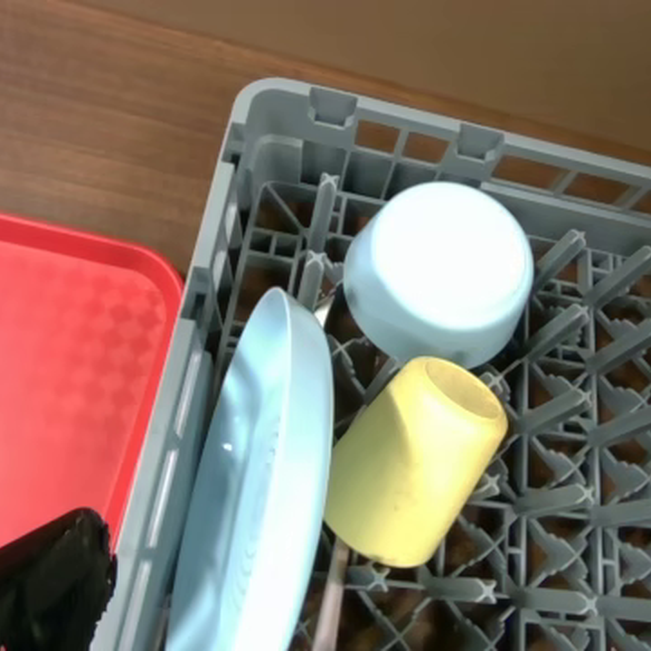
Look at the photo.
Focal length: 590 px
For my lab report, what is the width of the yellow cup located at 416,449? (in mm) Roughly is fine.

64 mm

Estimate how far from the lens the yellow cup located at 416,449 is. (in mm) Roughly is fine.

263 mm

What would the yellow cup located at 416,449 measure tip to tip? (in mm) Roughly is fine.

98 mm

